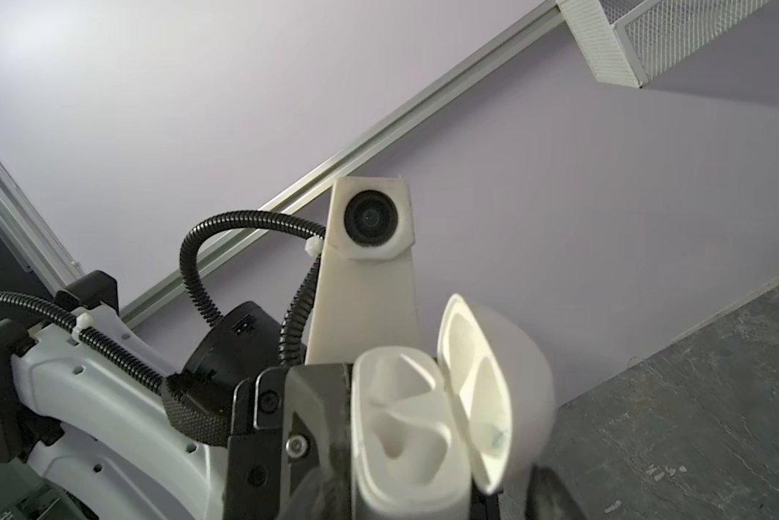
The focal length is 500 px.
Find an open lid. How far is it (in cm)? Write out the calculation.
Position in the image: (488, 390)
Opposite edges: (477, 303), (526, 470)
Size in pixels = sqrt((526 - 477)**2 + (470 - 303)**2) = 174 px
True size ~ 3.3 cm
Depth = focal length * true size / size in pixels = 500 * 3.3 / 174 = 9.5 cm
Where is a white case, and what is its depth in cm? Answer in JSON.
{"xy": [403, 498], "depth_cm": 8.6}
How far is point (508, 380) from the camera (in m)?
0.09
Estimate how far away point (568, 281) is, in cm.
62.3
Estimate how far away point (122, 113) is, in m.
0.65
